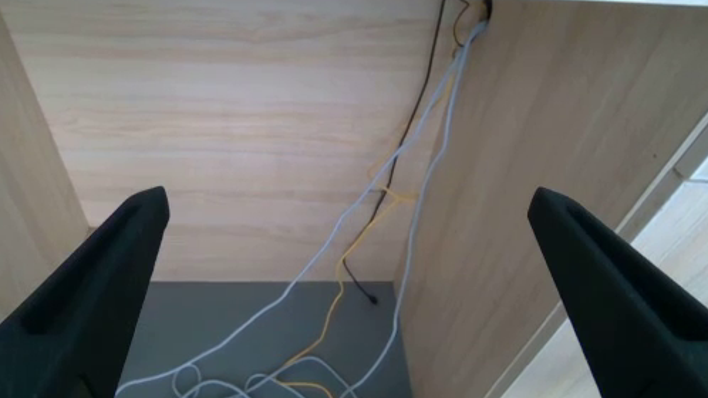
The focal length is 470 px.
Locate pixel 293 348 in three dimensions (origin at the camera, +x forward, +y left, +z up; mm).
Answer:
(1081, 138, -347)

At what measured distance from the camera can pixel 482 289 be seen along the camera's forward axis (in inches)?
29.15

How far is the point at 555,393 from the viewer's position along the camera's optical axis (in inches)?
26.38

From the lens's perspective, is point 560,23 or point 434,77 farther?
point 434,77

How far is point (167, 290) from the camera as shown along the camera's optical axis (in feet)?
3.751

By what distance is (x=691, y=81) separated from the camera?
0.401 m

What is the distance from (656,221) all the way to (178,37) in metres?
0.686

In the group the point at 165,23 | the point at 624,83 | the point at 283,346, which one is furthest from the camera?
the point at 283,346

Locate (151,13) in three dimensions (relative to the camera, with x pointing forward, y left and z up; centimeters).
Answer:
(73.1, 31.0, 28.2)

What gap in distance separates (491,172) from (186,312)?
2.549 feet

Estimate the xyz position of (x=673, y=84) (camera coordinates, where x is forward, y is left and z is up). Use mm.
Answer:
(419, -258, 92)

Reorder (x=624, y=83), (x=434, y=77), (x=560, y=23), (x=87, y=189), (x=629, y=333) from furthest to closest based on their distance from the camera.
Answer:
1. (x=87, y=189)
2. (x=434, y=77)
3. (x=560, y=23)
4. (x=624, y=83)
5. (x=629, y=333)

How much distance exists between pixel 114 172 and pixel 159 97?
0.208 meters

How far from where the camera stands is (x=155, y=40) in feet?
2.490

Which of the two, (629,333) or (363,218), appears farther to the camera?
(363,218)

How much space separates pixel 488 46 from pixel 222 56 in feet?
1.366

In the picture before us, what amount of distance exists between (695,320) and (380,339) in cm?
107.8

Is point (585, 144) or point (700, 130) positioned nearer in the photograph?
point (700, 130)

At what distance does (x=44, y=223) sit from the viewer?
32.23 inches

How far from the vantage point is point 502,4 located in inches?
27.90

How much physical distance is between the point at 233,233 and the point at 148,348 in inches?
12.74

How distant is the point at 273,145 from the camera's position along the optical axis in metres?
0.921

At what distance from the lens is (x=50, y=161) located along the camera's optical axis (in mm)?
839
